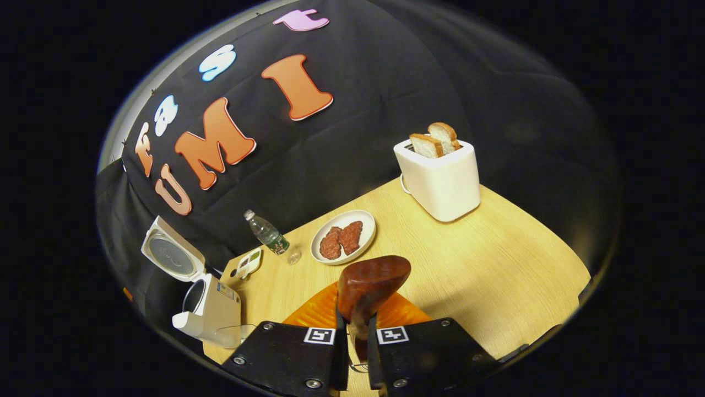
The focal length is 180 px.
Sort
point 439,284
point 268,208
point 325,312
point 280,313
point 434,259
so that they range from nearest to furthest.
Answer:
point 325,312 < point 439,284 < point 434,259 < point 280,313 < point 268,208

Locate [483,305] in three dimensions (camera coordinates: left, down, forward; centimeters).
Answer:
(-19.1, 17.2, 16.2)

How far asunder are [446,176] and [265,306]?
57.1 cm

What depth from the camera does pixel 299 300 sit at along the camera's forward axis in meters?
0.35

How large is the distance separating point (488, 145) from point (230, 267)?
1369 mm

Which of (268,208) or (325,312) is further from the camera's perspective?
(268,208)

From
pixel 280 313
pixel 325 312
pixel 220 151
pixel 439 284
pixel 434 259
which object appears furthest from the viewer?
pixel 220 151

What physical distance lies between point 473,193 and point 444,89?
22.01 inches

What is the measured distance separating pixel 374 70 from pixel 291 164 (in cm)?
50.7

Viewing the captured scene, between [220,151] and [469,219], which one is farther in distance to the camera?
[220,151]

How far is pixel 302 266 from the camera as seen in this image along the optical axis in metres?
0.47

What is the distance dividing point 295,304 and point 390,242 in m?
0.29

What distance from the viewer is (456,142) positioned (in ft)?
0.92

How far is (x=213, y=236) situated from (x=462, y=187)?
43.60 inches

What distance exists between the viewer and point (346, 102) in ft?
1.71

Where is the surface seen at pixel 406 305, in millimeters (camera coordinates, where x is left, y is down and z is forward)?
(-35, 77, 94)

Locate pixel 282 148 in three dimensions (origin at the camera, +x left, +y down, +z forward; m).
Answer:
(0.253, -0.219, 0.571)

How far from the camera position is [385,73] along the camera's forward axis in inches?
18.48

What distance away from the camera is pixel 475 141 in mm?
584

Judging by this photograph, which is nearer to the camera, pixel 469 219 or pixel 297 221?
pixel 469 219

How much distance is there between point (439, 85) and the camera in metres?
0.50

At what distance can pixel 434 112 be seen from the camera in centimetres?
56.4

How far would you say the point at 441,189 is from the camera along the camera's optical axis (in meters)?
0.29
